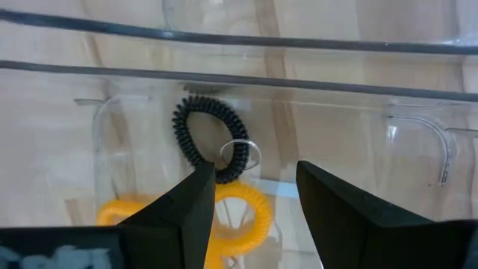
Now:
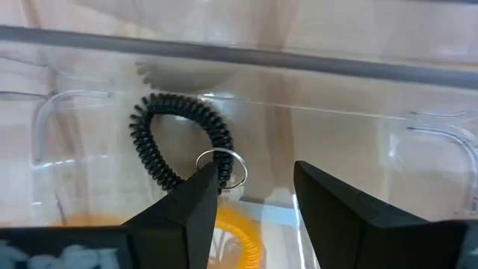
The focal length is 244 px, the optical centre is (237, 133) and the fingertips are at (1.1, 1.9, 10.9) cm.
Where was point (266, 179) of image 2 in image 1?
[275, 159]
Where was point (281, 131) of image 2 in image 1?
[286, 121]
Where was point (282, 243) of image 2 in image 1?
[292, 215]
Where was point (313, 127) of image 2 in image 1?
[311, 118]
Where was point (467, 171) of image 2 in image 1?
[439, 150]
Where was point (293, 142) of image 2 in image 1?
[296, 129]
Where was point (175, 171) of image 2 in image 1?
[203, 156]
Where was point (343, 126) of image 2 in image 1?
[336, 117]
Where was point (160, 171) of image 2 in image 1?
[193, 156]
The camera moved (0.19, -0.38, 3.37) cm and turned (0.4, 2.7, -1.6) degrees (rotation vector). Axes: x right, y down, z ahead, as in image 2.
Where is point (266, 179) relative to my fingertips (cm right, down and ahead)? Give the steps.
Match in image 1: (275, 159)
Lens distortion: small, but the parallax is too slight for a reliable depth
Estimated depth ~ 12.5 cm
Right of the camera = (x - centre x) * depth / focal length = (266 - 237) * 12.5 / 244 = 1.5 cm
Down from the camera = (y - centre y) * depth / focal length = (179 - 133) * 12.5 / 244 = 2.4 cm
Offset = (right, down, depth) - fingertips = (1.5, 2.4, 12.5) - (1.1, 1.9, 10.9) = (0.4, 0.5, 1.6) cm
Between the fingers? maybe
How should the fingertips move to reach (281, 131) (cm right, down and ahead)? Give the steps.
Match in image 1: (286, 121)
Lens distortion: small
Corrected for the turn = (286, 121) rotated by (-0.4, -2.7, 1.6) degrees = (274, 124)
Disparity in x = 274 - 281 = -7 px, too small to triangulate
Estimated depth ~ 12.1 cm
Right of the camera = (x - centre x) * depth / focal length = (281 - 237) * 12.1 / 244 = 2.2 cm
Down from the camera = (y - centre y) * depth / focal length = (131 - 133) * 12.1 / 244 = -0.1 cm
Offset = (right, down, depth) - fingertips = (2.2, -0.1, 12.1) - (1.1, 1.9, 10.9) = (1.1, -2.0, 1.2) cm
Between the fingers? no
